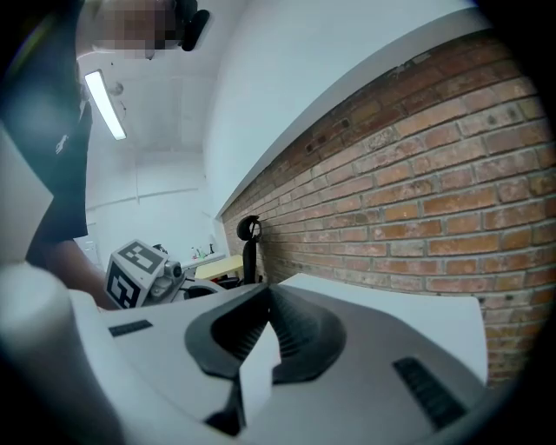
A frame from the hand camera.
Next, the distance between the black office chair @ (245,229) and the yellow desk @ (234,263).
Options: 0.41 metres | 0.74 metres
0.74 metres
